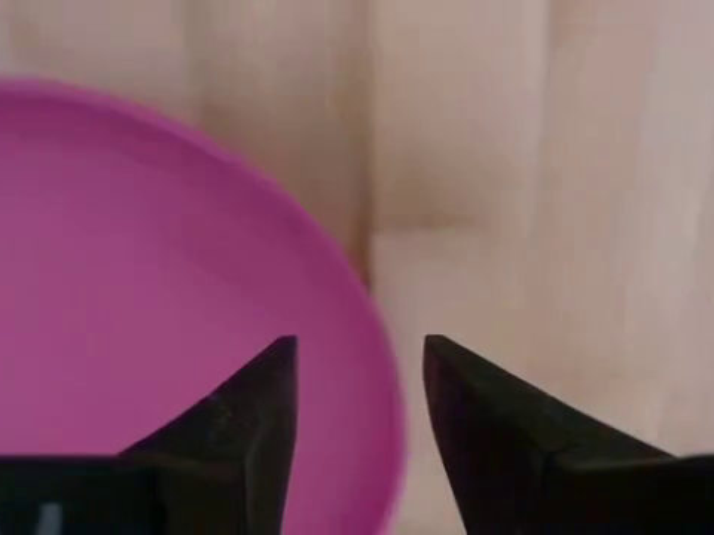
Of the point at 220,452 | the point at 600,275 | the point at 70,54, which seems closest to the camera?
the point at 220,452

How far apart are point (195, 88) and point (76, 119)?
32mm

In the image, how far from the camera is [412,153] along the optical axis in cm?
13.6

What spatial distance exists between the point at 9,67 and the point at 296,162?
0.267ft

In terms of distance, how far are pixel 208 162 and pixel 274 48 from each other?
0.035 metres

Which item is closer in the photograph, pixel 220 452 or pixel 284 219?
pixel 220 452

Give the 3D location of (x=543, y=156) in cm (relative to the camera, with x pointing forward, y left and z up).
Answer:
(13.7, -5.1, 3.1)

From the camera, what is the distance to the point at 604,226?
5.70 inches

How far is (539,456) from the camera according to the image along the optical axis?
6.1 centimetres

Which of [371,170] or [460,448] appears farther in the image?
[371,170]

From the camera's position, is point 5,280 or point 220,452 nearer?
point 220,452

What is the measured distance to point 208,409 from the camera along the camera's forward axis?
0.223 ft

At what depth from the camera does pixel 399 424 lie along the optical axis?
15.5 centimetres

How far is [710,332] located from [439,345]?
4.34 inches

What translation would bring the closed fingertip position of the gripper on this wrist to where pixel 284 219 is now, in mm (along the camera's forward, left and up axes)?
(26, 23, 33)

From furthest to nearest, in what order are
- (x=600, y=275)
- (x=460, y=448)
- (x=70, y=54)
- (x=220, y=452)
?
(x=600, y=275)
(x=70, y=54)
(x=460, y=448)
(x=220, y=452)

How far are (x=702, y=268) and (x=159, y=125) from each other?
0.162 m

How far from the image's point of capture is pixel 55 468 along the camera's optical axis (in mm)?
33

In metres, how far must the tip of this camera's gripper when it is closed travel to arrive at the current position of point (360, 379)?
0.045

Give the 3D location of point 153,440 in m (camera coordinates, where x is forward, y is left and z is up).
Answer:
(0.060, 0.026, -0.022)

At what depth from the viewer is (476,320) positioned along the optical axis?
153 mm

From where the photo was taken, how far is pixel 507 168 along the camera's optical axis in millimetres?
138

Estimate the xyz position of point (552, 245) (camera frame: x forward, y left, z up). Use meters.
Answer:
(0.146, -0.057, 0.006)

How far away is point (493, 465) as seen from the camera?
0.240 ft

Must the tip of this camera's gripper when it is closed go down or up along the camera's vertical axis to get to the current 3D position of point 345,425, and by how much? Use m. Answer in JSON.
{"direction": "down", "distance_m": 0.033}

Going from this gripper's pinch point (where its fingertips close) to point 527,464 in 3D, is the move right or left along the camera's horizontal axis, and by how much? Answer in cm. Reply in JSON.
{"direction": "right", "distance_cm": 2.0}

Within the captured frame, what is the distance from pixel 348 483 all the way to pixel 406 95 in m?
0.126
